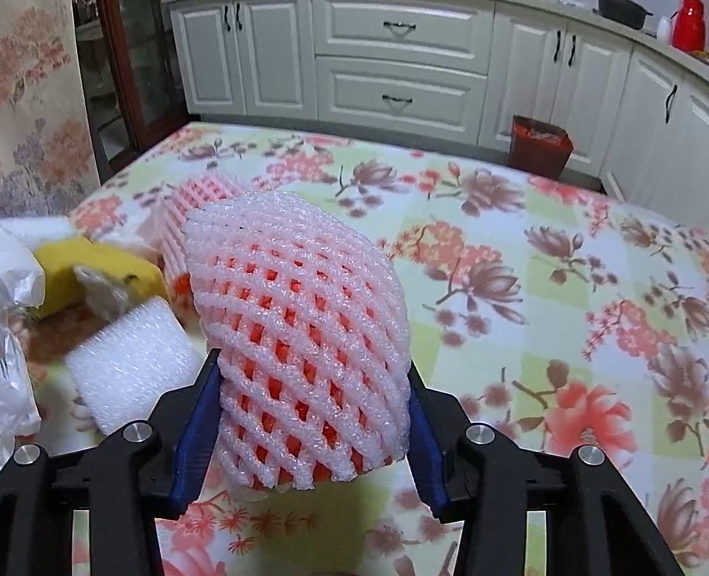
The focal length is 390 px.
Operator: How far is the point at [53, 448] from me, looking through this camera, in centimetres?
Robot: 17.7 cm.
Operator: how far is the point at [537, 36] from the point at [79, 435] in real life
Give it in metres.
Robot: 1.662 m.
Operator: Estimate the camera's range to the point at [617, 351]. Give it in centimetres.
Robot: 24.4 cm.
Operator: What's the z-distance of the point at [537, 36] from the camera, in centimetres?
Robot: 112.7 cm.
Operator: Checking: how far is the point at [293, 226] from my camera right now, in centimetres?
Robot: 13.4 cm.
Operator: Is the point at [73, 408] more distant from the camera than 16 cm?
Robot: Yes.
